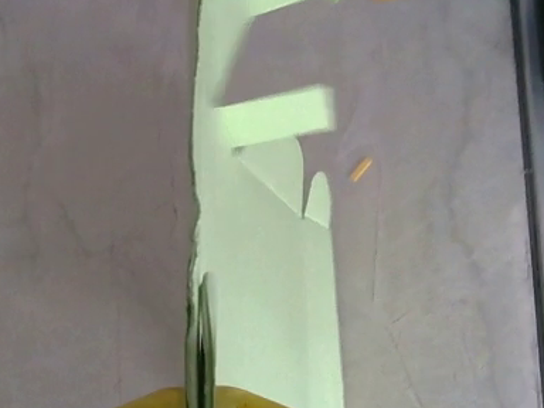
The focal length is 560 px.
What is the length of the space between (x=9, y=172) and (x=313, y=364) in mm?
287

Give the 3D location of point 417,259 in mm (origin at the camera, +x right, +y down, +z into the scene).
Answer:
(93, 36, 376)

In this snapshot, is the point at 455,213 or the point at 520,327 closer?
the point at 520,327

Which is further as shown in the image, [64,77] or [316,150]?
[64,77]

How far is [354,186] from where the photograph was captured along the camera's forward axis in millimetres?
401

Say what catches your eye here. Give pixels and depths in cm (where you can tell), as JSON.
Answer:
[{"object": "tiny orange scrap", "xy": [360, 169], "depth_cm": 40.6}, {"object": "card", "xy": [267, 279]}]

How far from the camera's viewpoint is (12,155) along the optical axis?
1.450ft

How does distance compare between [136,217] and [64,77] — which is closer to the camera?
[136,217]

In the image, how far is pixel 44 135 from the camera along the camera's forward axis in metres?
0.447

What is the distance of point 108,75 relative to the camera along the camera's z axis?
46.5 centimetres

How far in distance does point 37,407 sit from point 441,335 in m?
0.267

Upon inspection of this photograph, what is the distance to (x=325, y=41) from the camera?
1.492ft

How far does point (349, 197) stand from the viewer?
1.307 ft

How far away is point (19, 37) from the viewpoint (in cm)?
49.5

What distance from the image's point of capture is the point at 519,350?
349 mm

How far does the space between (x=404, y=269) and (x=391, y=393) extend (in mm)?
78

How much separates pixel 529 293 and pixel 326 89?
0.648ft

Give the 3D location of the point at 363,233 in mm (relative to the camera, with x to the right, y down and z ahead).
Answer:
(60, 20, 387)
